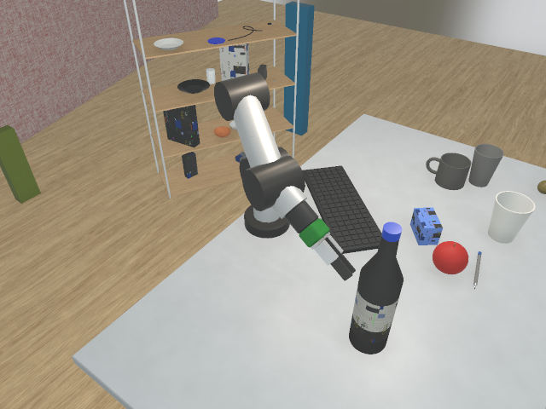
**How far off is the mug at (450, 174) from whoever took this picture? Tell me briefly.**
About 1.26m from the camera.

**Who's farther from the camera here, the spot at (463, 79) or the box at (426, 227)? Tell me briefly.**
The spot at (463, 79), by depth.

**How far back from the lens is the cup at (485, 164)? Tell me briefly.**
1.25m.

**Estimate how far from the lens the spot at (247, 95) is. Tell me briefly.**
Roughly 1.00m from the viewpoint.

